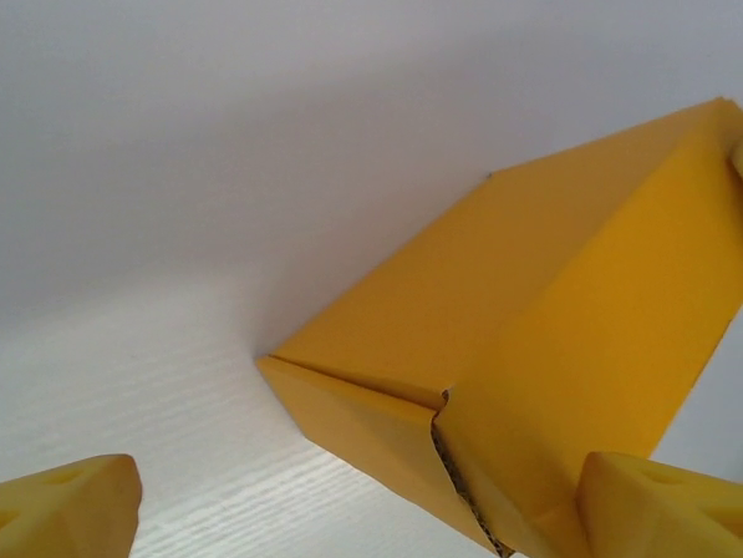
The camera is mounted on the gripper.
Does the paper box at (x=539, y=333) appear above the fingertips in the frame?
yes
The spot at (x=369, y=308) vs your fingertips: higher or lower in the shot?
higher
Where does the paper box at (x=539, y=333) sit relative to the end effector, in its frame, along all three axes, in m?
right by 0.040 m, then up by 0.020 m, then forward by 0.021 m
